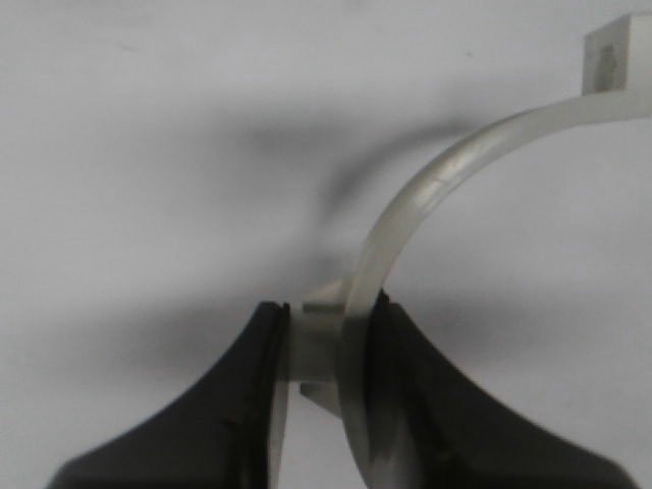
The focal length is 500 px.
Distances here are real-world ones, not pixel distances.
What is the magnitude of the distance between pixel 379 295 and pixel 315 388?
29 millimetres

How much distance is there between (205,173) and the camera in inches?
7.09

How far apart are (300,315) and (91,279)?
0.094 metres

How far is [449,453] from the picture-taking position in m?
0.063

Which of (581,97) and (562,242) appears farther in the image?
(562,242)

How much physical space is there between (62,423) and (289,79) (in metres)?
0.147

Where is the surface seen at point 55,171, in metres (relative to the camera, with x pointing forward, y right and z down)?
(0.172, -0.093, -0.017)

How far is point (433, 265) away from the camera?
0.195 m

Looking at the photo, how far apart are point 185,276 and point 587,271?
161mm

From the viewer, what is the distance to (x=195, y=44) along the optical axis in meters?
0.177

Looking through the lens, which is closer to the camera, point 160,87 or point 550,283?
point 160,87

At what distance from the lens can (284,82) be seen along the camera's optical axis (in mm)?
183

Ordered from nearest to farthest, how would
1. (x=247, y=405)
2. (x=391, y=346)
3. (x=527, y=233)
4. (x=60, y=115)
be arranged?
(x=247, y=405) < (x=391, y=346) < (x=60, y=115) < (x=527, y=233)

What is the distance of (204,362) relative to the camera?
0.605ft

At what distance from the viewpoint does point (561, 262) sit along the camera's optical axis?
20.5cm

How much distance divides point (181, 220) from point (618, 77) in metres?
0.139

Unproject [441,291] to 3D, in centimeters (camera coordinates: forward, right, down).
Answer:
(19.6, 4.5, 2.7)

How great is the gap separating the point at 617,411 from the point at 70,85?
0.248 metres

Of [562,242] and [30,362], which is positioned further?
[562,242]

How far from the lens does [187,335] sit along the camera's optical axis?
183 millimetres

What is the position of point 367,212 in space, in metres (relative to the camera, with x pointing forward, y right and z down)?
(0.191, 0.015, -0.004)

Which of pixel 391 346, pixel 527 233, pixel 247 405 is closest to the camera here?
pixel 247 405

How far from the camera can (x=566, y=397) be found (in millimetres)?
208
